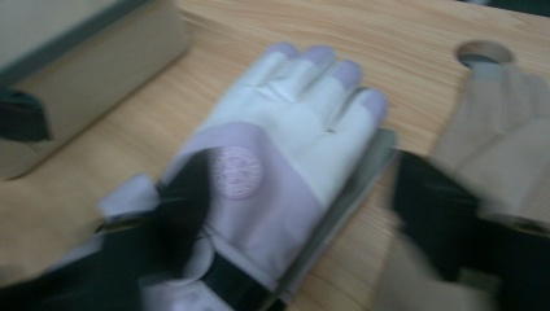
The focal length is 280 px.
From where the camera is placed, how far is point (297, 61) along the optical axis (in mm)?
202

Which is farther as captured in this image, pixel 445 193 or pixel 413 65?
pixel 413 65

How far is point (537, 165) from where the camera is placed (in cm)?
19.8

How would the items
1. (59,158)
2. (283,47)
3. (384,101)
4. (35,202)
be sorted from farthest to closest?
(59,158) → (35,202) → (283,47) → (384,101)

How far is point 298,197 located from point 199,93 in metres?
0.197

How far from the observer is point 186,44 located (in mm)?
334

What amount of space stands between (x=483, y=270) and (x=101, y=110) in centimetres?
32.9

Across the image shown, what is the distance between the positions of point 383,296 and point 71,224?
0.790 feet

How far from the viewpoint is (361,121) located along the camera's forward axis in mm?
174

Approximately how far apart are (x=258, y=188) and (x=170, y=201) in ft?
0.239

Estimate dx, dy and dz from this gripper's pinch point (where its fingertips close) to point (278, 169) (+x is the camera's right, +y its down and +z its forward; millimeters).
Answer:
(-7, -1, 40)

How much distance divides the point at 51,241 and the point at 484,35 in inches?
17.40

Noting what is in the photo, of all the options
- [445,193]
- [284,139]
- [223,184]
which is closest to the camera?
[445,193]

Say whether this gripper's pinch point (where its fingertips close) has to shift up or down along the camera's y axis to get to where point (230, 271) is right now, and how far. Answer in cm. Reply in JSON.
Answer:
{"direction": "down", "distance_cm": 4.1}

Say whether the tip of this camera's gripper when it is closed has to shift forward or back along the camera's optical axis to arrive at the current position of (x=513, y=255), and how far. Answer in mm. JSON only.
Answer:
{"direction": "back", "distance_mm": 54}

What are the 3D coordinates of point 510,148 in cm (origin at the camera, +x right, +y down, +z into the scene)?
(17.1, -0.6, 20.2)

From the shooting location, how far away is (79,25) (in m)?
0.236

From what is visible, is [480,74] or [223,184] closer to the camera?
[223,184]

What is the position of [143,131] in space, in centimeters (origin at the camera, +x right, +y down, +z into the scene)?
(-12.9, -2.4, 27.8)

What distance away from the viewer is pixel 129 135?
27.8 cm

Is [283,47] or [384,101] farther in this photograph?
[283,47]

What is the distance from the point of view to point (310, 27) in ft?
1.101

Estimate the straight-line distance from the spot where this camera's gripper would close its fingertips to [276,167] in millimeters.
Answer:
41

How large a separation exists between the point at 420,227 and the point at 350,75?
0.481 feet

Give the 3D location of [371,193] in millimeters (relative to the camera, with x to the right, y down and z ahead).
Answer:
(72, 28, 207)

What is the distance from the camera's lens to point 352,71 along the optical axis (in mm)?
203

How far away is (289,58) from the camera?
8.34 inches
